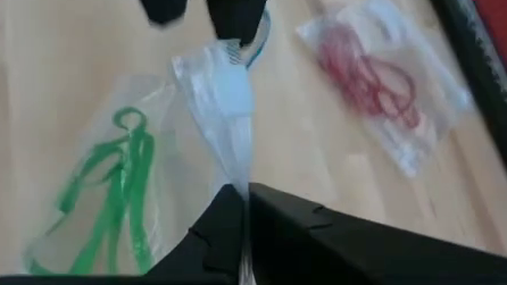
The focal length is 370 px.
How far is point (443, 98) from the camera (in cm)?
37.7
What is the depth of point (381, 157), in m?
0.317
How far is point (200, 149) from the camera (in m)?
0.255
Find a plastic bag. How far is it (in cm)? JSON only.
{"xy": [380, 63], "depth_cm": 35.7}
